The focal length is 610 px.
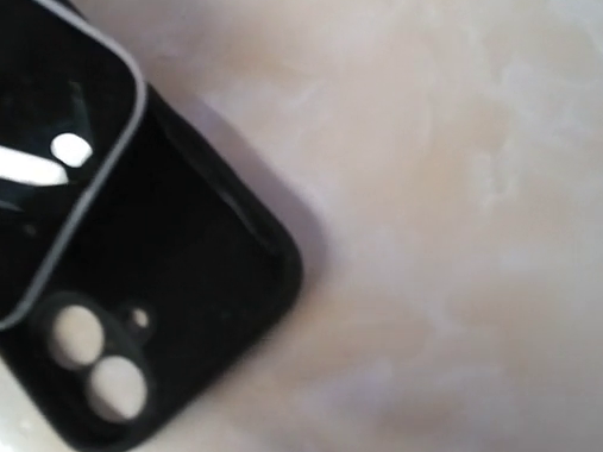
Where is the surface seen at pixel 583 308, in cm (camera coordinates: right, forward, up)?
(6.6, 13.6, -2.0)

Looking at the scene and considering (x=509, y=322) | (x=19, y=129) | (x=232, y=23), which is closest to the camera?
(x=19, y=129)

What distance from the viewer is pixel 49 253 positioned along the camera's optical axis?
0.125 metres

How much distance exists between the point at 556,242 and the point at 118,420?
117 millimetres

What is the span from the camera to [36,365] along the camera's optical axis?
5.95 inches

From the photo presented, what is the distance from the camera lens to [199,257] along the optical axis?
5.97 inches

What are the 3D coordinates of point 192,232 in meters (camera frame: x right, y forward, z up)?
(-0.028, 0.153, -0.002)

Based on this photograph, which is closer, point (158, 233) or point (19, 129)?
point (19, 129)

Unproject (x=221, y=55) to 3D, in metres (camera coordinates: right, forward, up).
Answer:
(-0.022, 0.165, 0.048)

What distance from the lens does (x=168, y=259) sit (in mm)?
153

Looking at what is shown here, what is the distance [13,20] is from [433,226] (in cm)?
10.4

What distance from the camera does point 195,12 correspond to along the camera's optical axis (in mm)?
170

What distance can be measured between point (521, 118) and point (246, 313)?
8.4cm

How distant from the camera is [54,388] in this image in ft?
0.490

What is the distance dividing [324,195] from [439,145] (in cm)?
3.2

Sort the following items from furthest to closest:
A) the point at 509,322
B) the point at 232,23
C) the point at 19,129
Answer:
the point at 232,23 → the point at 509,322 → the point at 19,129

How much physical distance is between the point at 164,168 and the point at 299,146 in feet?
0.118

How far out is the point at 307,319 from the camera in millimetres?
146

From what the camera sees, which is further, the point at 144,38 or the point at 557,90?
the point at 144,38

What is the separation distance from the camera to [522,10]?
0.508ft

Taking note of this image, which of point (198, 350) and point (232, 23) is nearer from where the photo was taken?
point (198, 350)

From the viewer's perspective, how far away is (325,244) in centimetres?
14.9

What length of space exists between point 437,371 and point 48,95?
105mm
